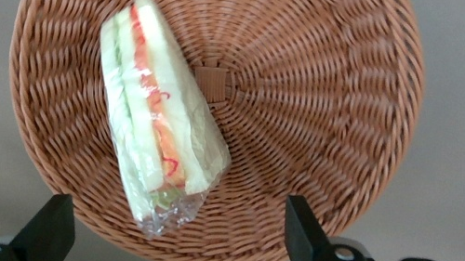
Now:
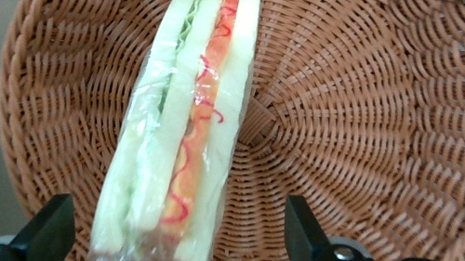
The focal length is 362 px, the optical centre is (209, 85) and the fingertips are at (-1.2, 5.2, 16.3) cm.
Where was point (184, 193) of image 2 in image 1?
[168, 153]
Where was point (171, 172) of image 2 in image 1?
[156, 146]
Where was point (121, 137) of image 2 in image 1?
[115, 146]
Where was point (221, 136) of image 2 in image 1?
[172, 105]
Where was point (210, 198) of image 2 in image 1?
[184, 145]
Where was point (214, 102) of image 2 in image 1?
[158, 88]
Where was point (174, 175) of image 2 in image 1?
[158, 147]
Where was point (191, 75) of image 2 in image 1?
[135, 82]
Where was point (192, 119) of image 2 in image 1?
[150, 108]
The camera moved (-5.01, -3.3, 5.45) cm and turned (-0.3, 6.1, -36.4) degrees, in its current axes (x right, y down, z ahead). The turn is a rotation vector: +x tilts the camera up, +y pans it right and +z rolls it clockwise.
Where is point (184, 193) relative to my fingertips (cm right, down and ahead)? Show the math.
Same point in image 1: (168, 153)
Lens distortion: small
Corrected for the turn = (168, 153) rotated by (0.3, -6.1, 36.4) degrees = (98, 102)
Shift in y = 102 - 193 = -91 px
Pixels from centre = 102 - 85 = 17 px
Depth = (focal length * move down - pixels from centre * move ahead) / shift = (362 * (-3.3) - 17 * 5.45) / (-91) = (-1194.6 - 92.65) / (-91) = -1287.25 / (-91) = 14.1 cm
Right of the camera = (x - centre x) * depth / focal length = (184 - 209) * 14.1 / 362 = -1.0 cm
Down from the camera = (y - centre y) * depth / focal length = (193 - 85) * 14.1 / 362 = 4.2 cm
From the fingertips = (right, down, depth) - fingertips = (-1.0, 4.2, 14.1) - (-1.2, 5.2, 16.3) = (0.2, -1.0, -2.2) cm
Is that point where the fingertips would close? maybe
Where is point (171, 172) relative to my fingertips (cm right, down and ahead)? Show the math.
Same point in image 1: (156, 146)
Lens distortion: small
Corrected for the turn = (156, 146) rotated by (0.3, -6.1, 36.4) degrees = (92, 89)
Shift in y = 89 - 172 = -83 px
Pixels from centre = 89 - 85 = 4 px
Depth = (focal length * move down - pixels from centre * move ahead) / shift = (362 * (-3.3) - 4 * 5.45) / (-83) = (-1194.6 - 21.8) / (-83) = -1216.4 / (-83) = 14.7 cm
Right of the camera = (x - centre x) * depth / focal length = (171 - 209) * 14.7 / 362 = -1.5 cm
Down from the camera = (y - centre y) * depth / focal length = (172 - 85) * 14.7 / 362 = 3.5 cm
From the fingertips = (right, down, depth) - fingertips = (-1.5, 3.5, 14.7) - (-1.2, 5.2, 16.3) = (-0.3, -1.7, -1.6) cm
Is that point where the fingertips would close? no
